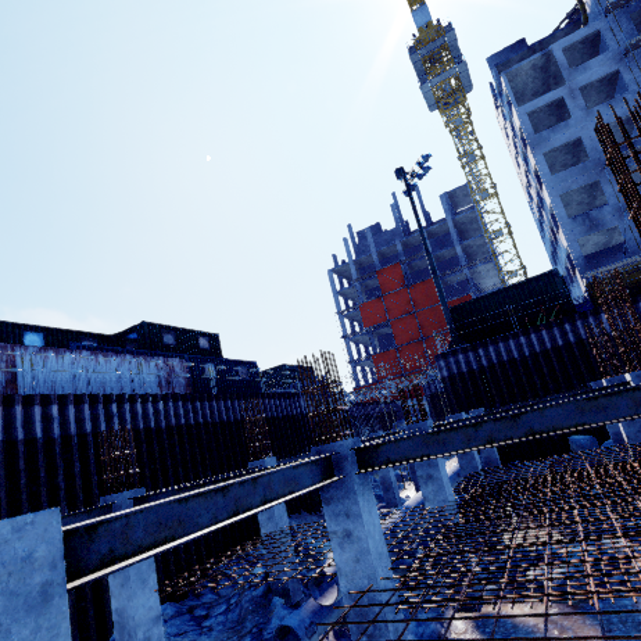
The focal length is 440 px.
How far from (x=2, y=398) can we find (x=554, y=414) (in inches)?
515

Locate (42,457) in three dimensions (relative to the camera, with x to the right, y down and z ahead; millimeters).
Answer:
(-7650, 3795, 12020)

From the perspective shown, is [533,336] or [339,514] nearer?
[339,514]

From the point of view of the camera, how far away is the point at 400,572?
1312 cm

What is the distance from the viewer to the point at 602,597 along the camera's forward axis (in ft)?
17.1

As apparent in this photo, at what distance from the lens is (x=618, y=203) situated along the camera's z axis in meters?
34.6

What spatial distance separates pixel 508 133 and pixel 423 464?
50.9m

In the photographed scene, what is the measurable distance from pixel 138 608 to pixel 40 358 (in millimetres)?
10604

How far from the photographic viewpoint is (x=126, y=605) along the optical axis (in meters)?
8.11

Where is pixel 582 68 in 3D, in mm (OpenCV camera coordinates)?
(21329, -20387, 37240)

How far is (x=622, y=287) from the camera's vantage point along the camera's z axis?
9860 mm

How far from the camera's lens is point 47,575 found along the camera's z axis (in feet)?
8.41

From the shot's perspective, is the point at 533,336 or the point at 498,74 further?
the point at 498,74

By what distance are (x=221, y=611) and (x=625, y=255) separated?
3594 cm

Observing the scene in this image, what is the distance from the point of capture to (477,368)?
884 inches

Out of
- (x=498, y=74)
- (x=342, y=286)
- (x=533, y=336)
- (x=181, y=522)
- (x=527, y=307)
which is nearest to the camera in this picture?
(x=181, y=522)

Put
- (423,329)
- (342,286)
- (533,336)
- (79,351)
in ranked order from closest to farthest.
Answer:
(79,351), (533,336), (423,329), (342,286)

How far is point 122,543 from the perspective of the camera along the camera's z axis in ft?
10.9

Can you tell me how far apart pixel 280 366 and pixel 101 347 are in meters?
26.2

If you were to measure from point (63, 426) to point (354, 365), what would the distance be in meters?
57.2

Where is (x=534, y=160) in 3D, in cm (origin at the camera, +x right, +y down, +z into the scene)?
(1800, -1331, 3797)

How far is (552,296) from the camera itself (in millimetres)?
22327

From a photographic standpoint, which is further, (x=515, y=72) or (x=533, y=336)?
(x=515, y=72)
